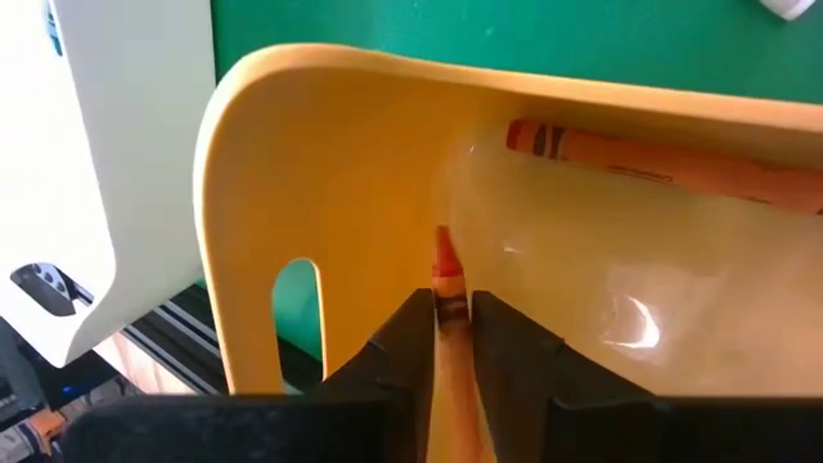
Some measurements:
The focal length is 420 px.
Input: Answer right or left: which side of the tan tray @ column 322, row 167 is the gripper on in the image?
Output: Right
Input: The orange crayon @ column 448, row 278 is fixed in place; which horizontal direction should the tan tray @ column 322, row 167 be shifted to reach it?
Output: Right
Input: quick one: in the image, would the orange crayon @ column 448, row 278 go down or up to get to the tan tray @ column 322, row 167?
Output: Up
